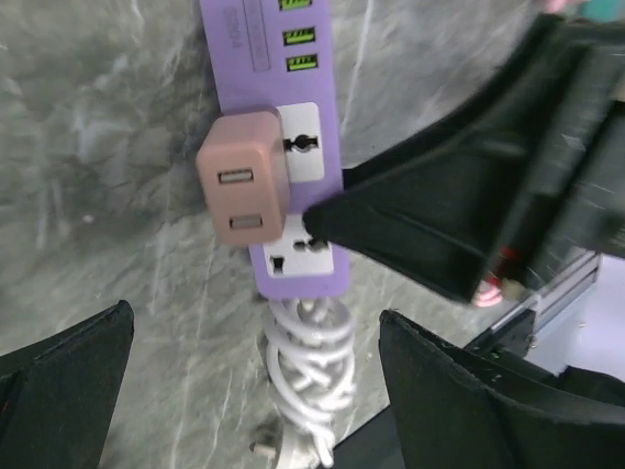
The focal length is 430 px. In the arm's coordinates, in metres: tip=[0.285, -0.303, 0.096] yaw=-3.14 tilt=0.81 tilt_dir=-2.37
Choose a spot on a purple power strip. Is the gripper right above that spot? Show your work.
Purple power strip: pixel (245, 30)
Where the gripper would land: (159, 254)
Offset right in the image ≈ 0.026 m
Offset up in the image ≈ 0.097 m
Image right, in the arm's axes = (cos(yaw), sin(yaw)) = (cos(-3.14), sin(-3.14)) = (-1.000, -0.002)
Image up, in the arm's axes = (-sin(yaw), cos(yaw)) = (0.002, -1.000)
Move = offset right × image right + offset up × image up = 0.026 × (-1.000, -0.002) + 0.097 × (0.002, -1.000) = (-0.026, -0.097) m
Target = tip + move = (0.285, -0.303) + (-0.026, -0.097) = (0.259, -0.400) m
Length of the move = √((-0.026)² + (-0.097)²) = 0.100 m
Lined up (within 0.02 m)? 0.100 ≥ 0.02, so no
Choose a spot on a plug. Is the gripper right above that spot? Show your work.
Plug: pixel (241, 159)
Where the gripper would land: (159, 254)
Offset right in the image ≈ 0.003 m
Offset up in the image ≈ 0.052 m
Image right, in the arm's axes = (cos(yaw), sin(yaw)) = (cos(-3.14), sin(-3.14)) = (-1.000, -0.002)
Image up, in the arm's axes = (-sin(yaw), cos(yaw)) = (0.002, -1.000)
Move = offset right × image right + offset up × image up = 0.003 × (-1.000, -0.002) + 0.052 × (0.002, -1.000) = (-0.003, -0.052) m
Target = tip + move = (0.285, -0.303) + (-0.003, -0.052) = (0.282, -0.355) m
Length of the move = √((-0.003)² + (-0.052)²) = 0.052 m
Lined up (within 0.02 m)? 0.052 ≥ 0.02, so no
